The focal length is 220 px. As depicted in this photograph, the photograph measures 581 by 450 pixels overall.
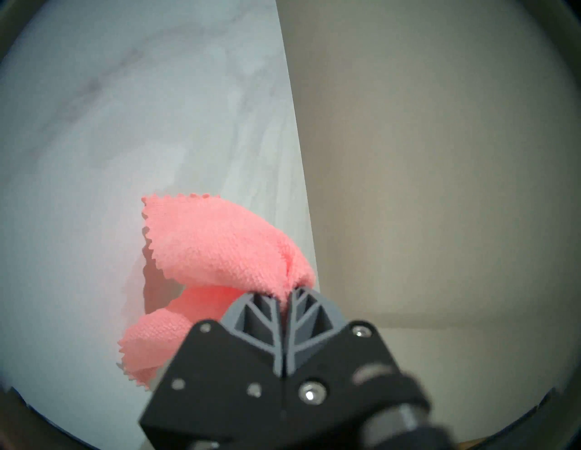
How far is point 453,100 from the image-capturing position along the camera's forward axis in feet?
1.917

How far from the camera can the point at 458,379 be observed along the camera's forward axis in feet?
2.700

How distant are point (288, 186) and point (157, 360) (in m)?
0.443

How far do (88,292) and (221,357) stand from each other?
0.127 meters

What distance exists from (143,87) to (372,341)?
235mm

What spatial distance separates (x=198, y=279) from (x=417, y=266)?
0.971m

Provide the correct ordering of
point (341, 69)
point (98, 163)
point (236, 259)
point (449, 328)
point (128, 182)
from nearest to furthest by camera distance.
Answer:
point (236, 259) → point (98, 163) → point (128, 182) → point (341, 69) → point (449, 328)

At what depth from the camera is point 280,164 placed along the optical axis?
0.482m

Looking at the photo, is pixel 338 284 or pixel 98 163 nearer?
pixel 98 163

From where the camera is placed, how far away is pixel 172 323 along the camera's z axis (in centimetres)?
13.2

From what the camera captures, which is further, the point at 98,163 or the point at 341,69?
the point at 341,69

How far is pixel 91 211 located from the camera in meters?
0.129

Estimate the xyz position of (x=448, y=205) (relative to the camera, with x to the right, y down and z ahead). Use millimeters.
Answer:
(578, -58, 734)

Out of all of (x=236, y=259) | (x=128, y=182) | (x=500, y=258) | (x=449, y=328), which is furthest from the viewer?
(x=449, y=328)

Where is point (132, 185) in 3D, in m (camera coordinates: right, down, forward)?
(-0.120, -0.028, 0.160)

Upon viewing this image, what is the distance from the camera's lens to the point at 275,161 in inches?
17.75

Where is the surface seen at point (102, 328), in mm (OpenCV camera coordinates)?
(-127, 73, 128)

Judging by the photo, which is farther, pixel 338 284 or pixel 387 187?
pixel 338 284

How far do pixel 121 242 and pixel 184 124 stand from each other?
5.23 inches

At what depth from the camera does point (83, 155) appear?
0.122 meters

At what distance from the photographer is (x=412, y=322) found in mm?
1019

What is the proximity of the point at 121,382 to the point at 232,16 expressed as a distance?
1.566 ft

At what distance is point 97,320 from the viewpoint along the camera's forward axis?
4.93 inches
